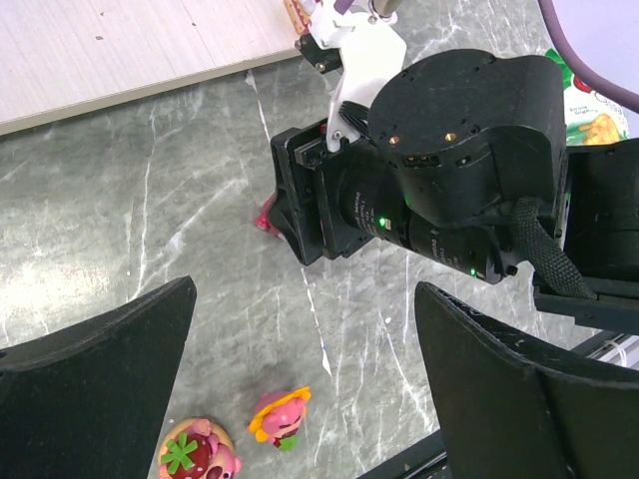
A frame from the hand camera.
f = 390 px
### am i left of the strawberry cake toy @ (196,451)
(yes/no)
No.

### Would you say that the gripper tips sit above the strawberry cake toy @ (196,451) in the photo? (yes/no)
Yes.

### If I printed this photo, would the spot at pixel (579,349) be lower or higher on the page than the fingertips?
Lower.

